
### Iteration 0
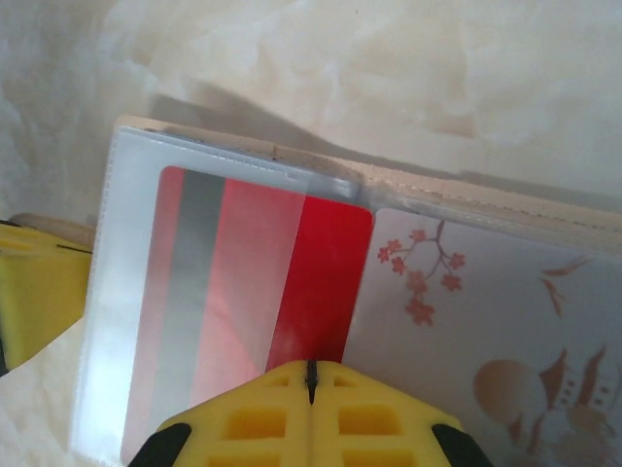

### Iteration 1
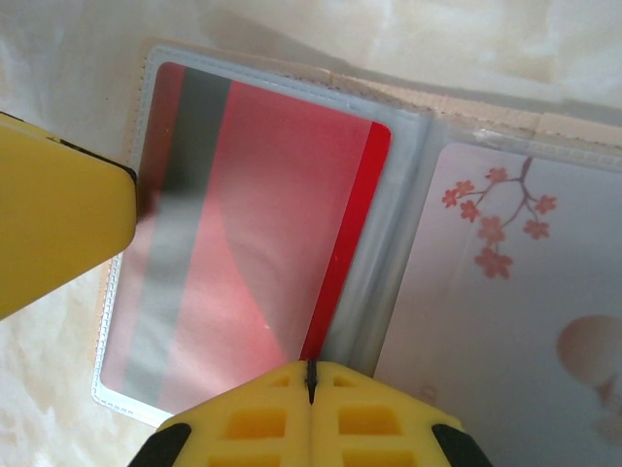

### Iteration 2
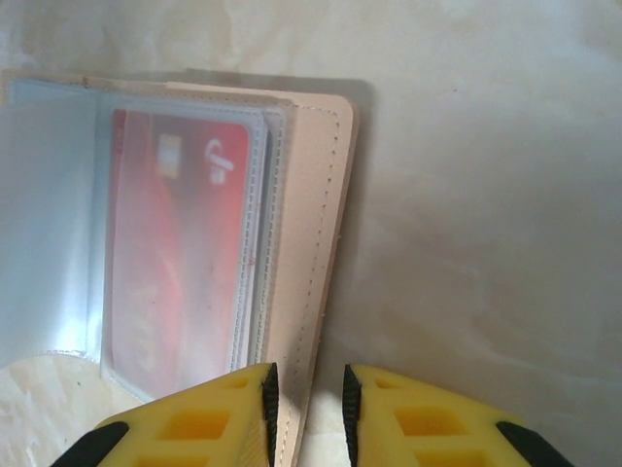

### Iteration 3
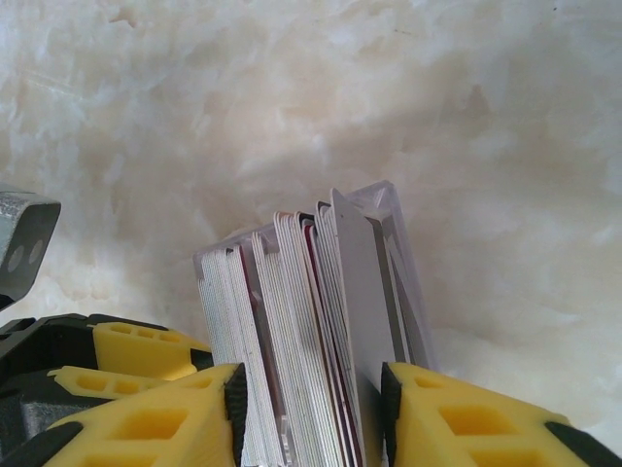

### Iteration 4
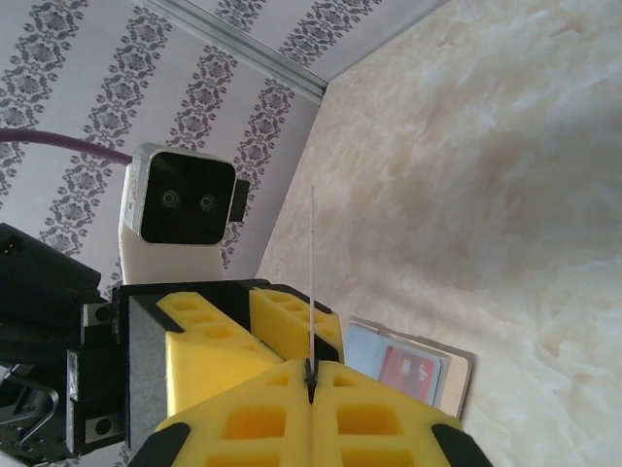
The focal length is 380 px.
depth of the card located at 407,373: 27.5 centimeters
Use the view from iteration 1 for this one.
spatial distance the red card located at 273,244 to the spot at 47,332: 11.2 centimeters
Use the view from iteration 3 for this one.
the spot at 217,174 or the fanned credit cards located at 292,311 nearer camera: the fanned credit cards located at 292,311
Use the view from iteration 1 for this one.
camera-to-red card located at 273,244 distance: 9.1 centimeters
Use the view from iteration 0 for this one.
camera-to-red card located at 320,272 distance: 8.9 centimeters
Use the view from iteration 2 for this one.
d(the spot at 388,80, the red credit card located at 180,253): 7.0 centimeters
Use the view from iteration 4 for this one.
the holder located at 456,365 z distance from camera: 24.9 centimeters
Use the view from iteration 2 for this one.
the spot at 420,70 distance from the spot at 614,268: 5.0 centimeters
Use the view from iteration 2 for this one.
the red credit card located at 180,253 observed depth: 10.7 centimeters
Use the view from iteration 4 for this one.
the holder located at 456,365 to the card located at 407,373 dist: 3.9 centimeters
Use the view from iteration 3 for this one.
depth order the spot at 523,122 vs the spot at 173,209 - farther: the spot at 173,209
